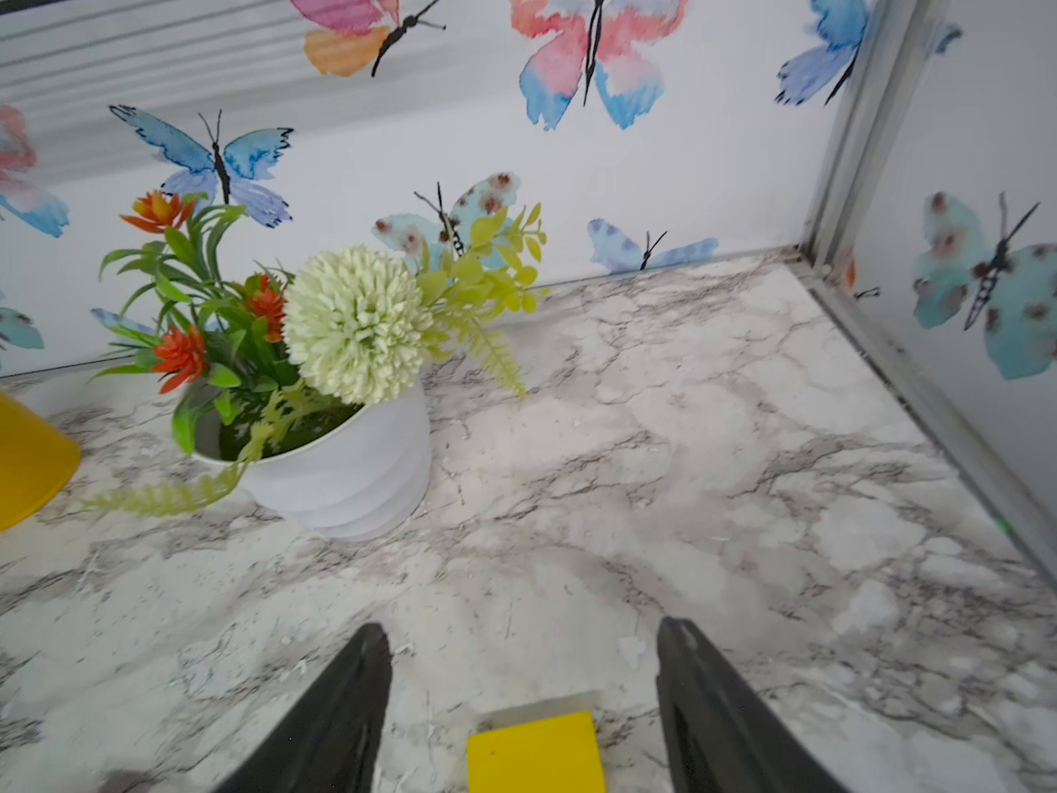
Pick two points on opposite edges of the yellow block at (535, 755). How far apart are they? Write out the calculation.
Real size ≈ 6.1 cm
Edge pixels: (468, 758), (600, 753)
Size in pixels = √((600 − 468)² + (758 − 753)²) = 132 px
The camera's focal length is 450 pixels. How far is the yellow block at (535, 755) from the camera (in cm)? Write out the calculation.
Depth = focal length × real size ÷ size in pixels = 450 × 6.1 ÷ 132 = 20.8 cm
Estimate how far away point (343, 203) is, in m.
0.418
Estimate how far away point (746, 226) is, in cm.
45.5
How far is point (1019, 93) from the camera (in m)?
0.277
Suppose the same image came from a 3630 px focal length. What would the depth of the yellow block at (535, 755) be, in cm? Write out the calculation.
Depth = focal length × real size ÷ size in pixels = 3630 × 6.1 ÷ 132 = 167.8 cm
